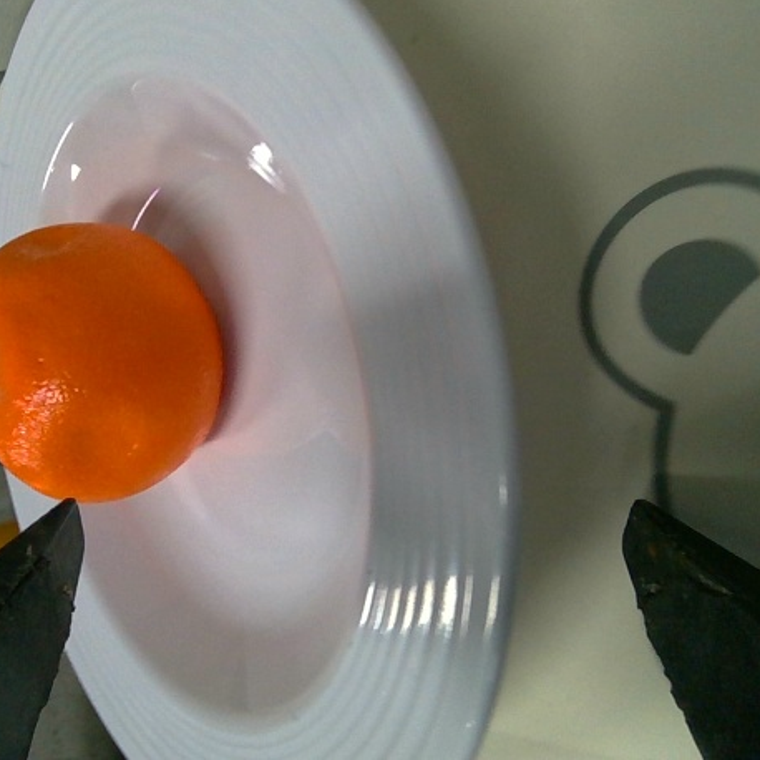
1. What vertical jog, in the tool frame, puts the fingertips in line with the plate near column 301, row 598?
down by 0.061 meters
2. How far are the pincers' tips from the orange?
0.079 meters
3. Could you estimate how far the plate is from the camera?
0.163 meters
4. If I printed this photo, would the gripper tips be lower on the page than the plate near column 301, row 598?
no
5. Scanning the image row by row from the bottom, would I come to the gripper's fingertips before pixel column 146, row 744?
no
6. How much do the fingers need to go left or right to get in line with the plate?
left by 0.004 meters
